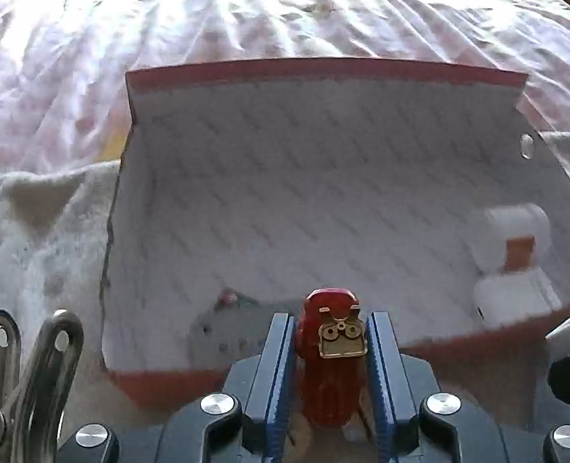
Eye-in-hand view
The scene depth at pixel <383, 207> is 27.9 centimeters.
From pixel <149, 133> to pixel <383, 207> it is 16.5 centimeters.
The distance from the camera to pixel <230, 388> is 8.8 centimeters.
